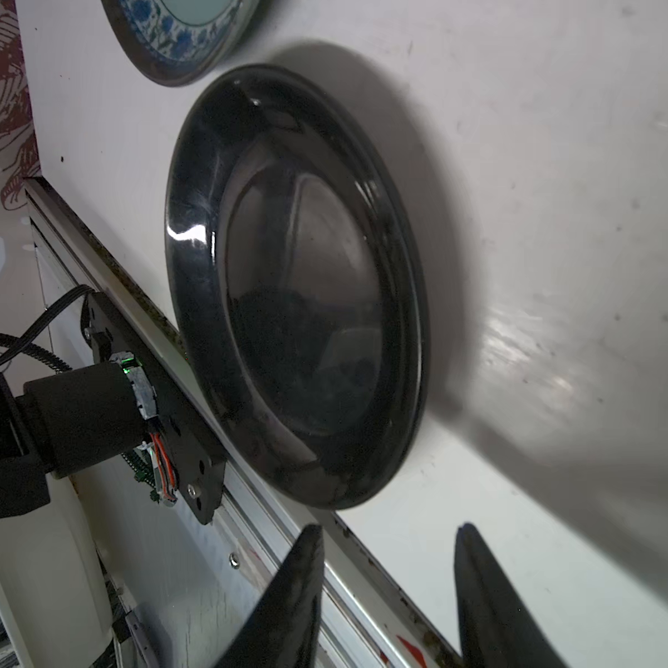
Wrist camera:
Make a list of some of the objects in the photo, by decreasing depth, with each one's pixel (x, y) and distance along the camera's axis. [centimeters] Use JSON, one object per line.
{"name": "blue floral plate", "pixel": [172, 43], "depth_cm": 15.3}
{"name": "black oval plate", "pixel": [296, 284], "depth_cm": 13.7}

